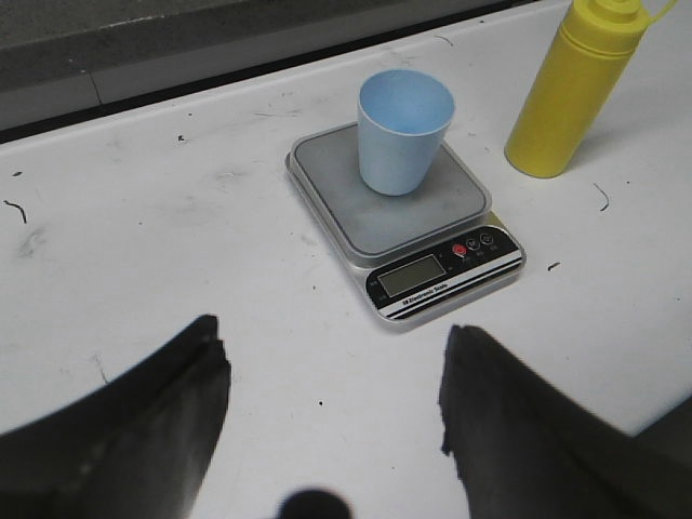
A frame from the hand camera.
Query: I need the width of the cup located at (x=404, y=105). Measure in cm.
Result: The cup located at (x=404, y=105): about 6.7 centimetres.
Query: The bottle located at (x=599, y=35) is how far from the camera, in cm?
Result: Its depth is about 41.1 centimetres.
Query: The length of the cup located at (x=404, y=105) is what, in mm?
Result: Maybe 99 millimetres.
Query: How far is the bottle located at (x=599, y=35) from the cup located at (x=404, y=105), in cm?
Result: Roughly 15.6 centimetres in a straight line.
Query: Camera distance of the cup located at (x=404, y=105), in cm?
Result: The depth is 44.3 centimetres.
